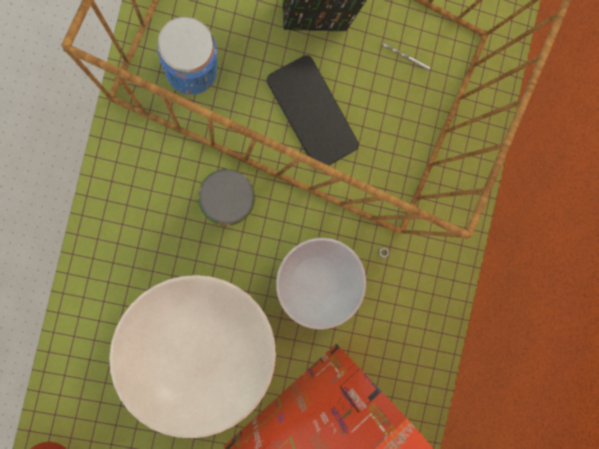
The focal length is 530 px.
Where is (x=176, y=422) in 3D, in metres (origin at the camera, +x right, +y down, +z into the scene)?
(-0.150, 0.242, 0.650)

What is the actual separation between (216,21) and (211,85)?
0.08 meters

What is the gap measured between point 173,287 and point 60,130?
3.409 feet

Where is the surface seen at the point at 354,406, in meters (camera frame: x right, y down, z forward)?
(0.054, 0.180, 0.526)

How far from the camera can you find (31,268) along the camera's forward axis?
1480 millimetres

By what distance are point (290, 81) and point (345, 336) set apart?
0.34m

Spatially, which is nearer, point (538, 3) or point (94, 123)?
point (94, 123)

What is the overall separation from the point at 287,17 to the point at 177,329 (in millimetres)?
415

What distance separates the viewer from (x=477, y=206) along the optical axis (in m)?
0.53

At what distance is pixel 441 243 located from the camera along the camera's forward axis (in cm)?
73.4

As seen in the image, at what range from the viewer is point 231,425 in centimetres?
64.1

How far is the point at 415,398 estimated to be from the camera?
730 mm

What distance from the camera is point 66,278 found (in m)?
0.66

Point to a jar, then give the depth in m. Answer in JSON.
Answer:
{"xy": [226, 196], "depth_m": 0.555}

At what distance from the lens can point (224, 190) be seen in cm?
55.5

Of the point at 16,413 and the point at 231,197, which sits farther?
the point at 16,413

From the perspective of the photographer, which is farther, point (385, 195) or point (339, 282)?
point (339, 282)

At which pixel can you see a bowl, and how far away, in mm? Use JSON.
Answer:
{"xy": [192, 356], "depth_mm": 681}

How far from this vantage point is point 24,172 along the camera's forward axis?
1.48m
